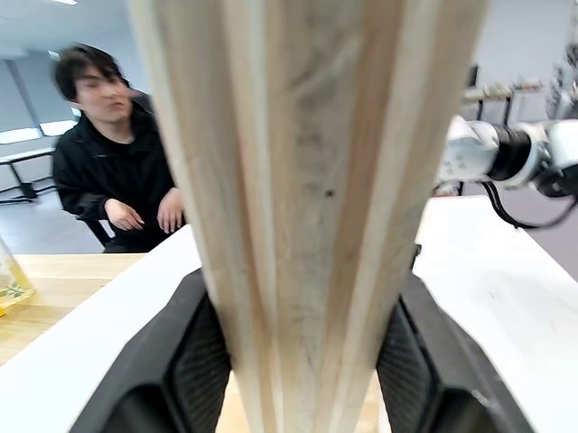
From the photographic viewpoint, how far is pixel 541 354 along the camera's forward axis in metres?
0.261

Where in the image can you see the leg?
(307, 198)

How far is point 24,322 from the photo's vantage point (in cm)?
39.2

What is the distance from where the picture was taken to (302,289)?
61mm

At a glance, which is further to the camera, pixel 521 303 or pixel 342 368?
pixel 521 303

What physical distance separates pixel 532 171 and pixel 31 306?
2.337 ft

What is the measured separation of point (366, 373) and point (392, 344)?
0.057 feet

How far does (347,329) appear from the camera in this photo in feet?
0.222

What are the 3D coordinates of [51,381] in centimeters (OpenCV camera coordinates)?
(-25.9, 15.0, 28.3)

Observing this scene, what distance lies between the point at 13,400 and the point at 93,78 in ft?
3.129

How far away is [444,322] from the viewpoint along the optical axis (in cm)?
6.1

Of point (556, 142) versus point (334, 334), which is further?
point (556, 142)

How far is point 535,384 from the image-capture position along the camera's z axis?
235mm

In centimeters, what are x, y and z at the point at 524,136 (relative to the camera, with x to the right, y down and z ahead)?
(24.4, -11.0, 29.5)

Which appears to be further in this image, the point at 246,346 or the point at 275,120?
the point at 246,346

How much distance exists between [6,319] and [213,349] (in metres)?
0.544

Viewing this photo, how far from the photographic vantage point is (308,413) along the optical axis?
0.285ft

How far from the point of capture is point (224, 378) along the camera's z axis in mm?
78
